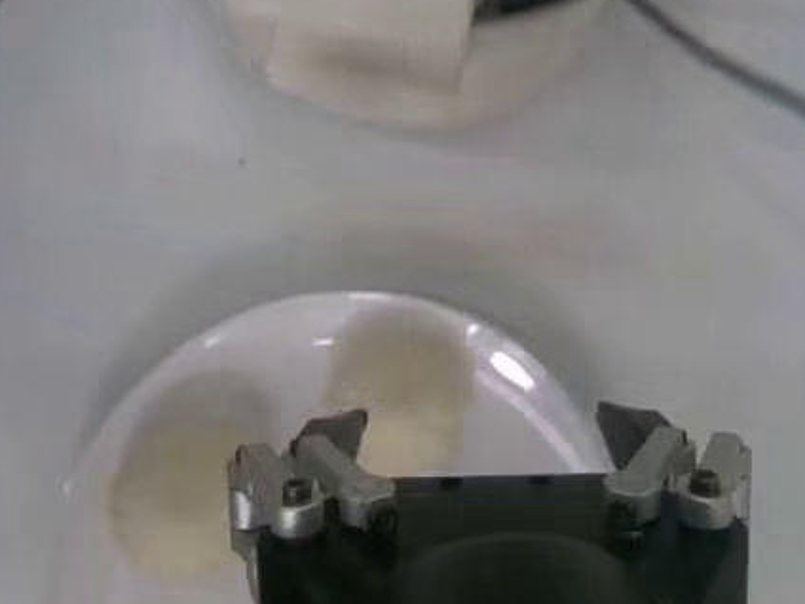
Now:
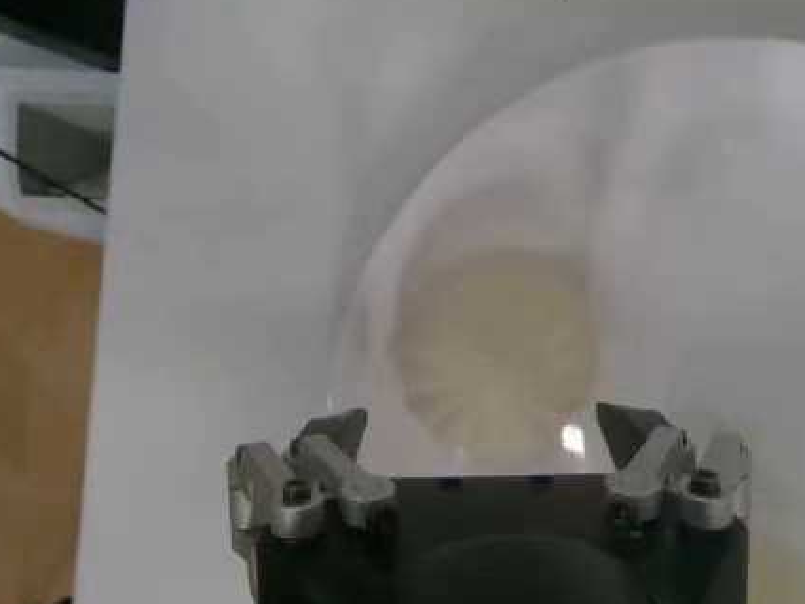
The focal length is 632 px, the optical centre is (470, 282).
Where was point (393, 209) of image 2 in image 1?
[140, 375]
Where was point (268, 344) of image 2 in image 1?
[15, 474]
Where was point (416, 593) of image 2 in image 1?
on the gripper
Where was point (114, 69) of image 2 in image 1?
out of view
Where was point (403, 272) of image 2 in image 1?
[131, 430]
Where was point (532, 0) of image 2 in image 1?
[271, 232]
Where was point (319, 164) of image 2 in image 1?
[85, 333]
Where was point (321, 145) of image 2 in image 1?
[89, 318]
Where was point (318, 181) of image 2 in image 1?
[81, 346]
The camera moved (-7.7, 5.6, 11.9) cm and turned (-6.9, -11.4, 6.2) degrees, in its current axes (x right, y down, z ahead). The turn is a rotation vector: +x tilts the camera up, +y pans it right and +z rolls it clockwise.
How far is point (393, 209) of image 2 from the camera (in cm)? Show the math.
In image 1: (140, 375)
Lens distortion: small
With the camera's turn undone = (140, 375) rotated by (6.9, 11.4, -6.2) degrees = (296, 320)
Parallax in y = 320 - 209 = 111 px
Pixels from centre = 320 - 282 = 38 px
Depth = (focal length * move down - pixels from centre * move ahead) / parallax = (632 * 5.6 - 38 * 11.9) / 111 = (3539.2 - 452.2) / 111 = 3087 / 111 = 27.8 cm
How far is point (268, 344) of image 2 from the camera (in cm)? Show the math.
In image 1: (15, 474)
Lens distortion: small
With the camera's turn undone = (15, 474) rotated by (6.9, 11.4, -6.2) degrees = (209, 413)
Parallax in y = 413 - 344 = 69 px
Pixels from centre = 413 - 282 = 131 px
Depth = (focal length * move down - pixels from centre * move ahead) / parallax = (632 * 5.6 - 131 * 11.9) / 69 = (3539.2 - 1558.9) / 69 = 1980.3 / 69 = 28.7 cm
